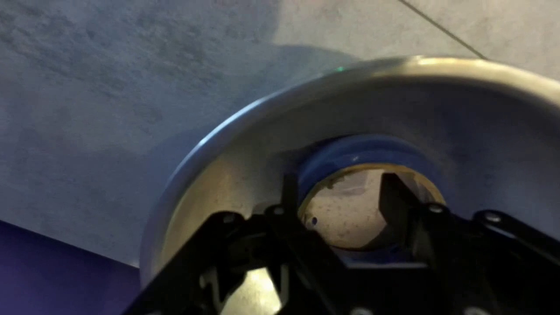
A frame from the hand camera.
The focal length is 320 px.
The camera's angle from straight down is 26°.
